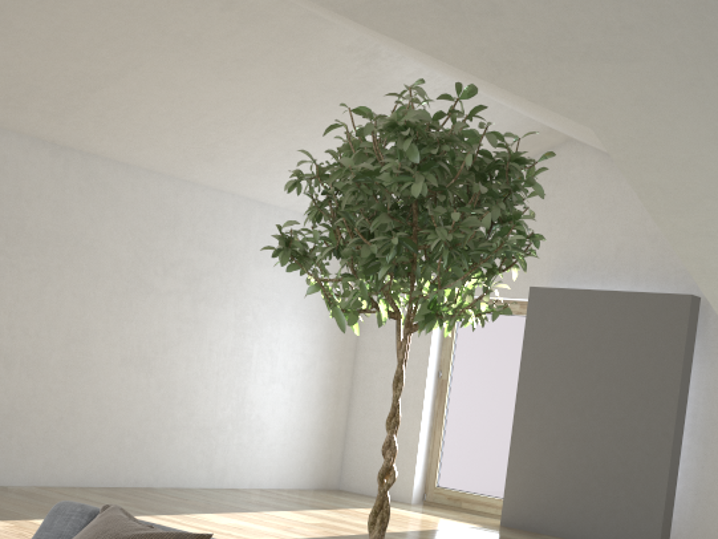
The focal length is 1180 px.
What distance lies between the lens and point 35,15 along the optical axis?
8005 mm

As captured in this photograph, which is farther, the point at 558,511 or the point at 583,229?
the point at 583,229

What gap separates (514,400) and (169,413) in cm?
336

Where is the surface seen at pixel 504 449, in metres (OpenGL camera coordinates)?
(1.44, -1.77, -11.46)

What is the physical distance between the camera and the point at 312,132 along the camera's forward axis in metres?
10.3

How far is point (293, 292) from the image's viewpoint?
11.8m

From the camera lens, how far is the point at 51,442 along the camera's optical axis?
968 cm

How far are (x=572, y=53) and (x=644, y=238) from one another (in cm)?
461

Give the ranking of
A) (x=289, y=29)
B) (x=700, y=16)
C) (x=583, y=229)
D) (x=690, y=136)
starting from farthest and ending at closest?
(x=583, y=229) > (x=289, y=29) > (x=690, y=136) > (x=700, y=16)

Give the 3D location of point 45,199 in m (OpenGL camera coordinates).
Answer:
(-2.50, 0.54, -9.63)

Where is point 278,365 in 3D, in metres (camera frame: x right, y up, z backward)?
(-0.80, -0.96, -11.70)

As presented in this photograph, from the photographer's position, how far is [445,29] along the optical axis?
21.6ft

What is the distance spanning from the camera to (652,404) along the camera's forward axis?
9.98 m

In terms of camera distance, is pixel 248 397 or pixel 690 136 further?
pixel 248 397

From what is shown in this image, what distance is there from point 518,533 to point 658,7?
577 centimetres

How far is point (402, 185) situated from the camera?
3075 millimetres

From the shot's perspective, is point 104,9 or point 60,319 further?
point 60,319

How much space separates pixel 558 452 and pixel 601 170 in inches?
104

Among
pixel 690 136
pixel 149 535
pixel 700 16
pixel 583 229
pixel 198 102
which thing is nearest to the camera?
pixel 149 535

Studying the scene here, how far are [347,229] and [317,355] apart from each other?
8999 millimetres

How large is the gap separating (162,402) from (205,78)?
305 centimetres

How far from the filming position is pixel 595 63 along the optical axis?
6.34 meters

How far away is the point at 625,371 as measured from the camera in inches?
401
